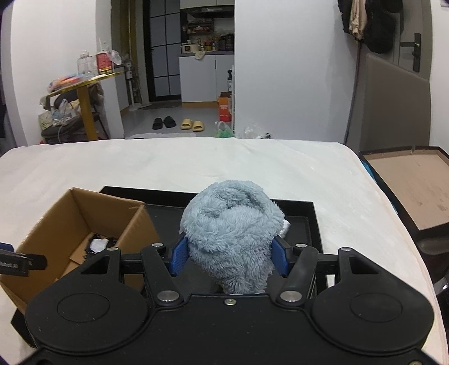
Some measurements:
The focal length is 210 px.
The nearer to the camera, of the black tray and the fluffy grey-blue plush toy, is the fluffy grey-blue plush toy.
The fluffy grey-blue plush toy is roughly 0.073 meters across.
